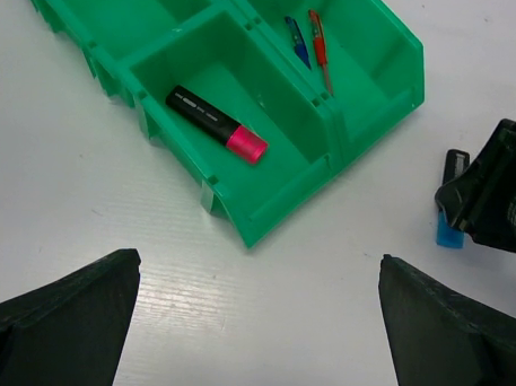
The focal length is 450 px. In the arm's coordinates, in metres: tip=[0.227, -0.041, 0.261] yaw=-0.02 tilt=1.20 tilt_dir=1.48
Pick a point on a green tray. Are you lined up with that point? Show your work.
Green tray: pixel (163, 14)
Where the gripper would land if lowered straight down: (217, 319)
Offset right in the image ≈ -0.072 m
Offset up in the image ≈ 0.308 m
Image right, in the arm's axes = (cos(yaw), sin(yaw)) = (cos(-0.02), sin(-0.02)) = (1.000, -0.020)
Image up, in the arm's axes = (-sin(yaw), cos(yaw)) = (0.020, 1.000)
Move = offset right × image right + offset up × image up = -0.072 × (1.000, -0.020) + 0.308 × (0.020, 1.000) = (-0.066, 0.309) m
New position = tip + move = (0.227, -0.041) + (-0.066, 0.309) = (0.161, 0.268) m
Length of the move = √((-0.066)² + 0.309²) = 0.316 m
Lined up (within 0.02 m)? 0.316 ≥ 0.02, so no
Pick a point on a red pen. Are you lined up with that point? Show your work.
Red pen: pixel (321, 50)
Where the gripper would land if lowered straight down: (217, 319)
Offset right in the image ≈ 0.094 m
Offset up in the image ≈ 0.278 m
Image right, in the arm's axes = (cos(yaw), sin(yaw)) = (cos(-0.02), sin(-0.02)) = (1.000, -0.020)
Image up, in the arm's axes = (-sin(yaw), cos(yaw)) = (0.020, 1.000)
Move = offset right × image right + offset up × image up = 0.094 × (1.000, -0.020) + 0.278 × (0.020, 1.000) = (0.100, 0.276) m
New position = tip + move = (0.227, -0.041) + (0.100, 0.276) = (0.327, 0.235) m
Length of the move = √(0.100² + 0.276²) = 0.294 m
Lined up (within 0.02 m)? 0.294 ≥ 0.02, so no
